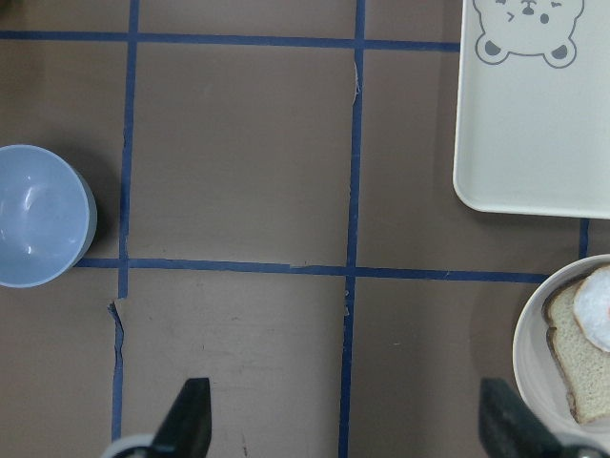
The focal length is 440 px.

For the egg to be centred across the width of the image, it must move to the left.
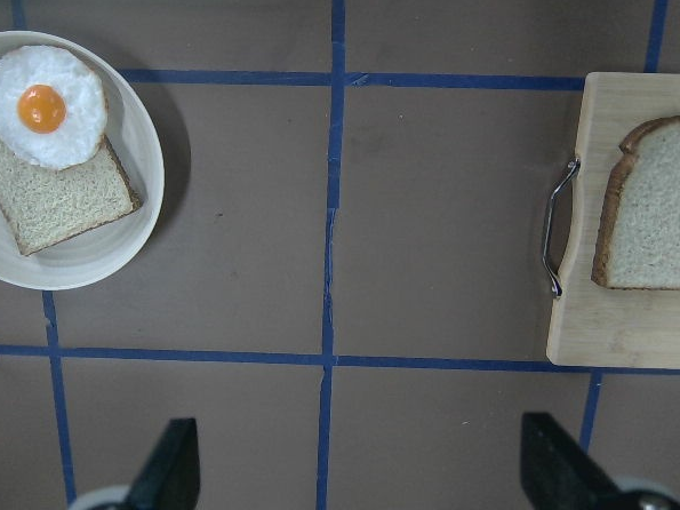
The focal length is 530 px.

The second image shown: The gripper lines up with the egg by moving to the left.
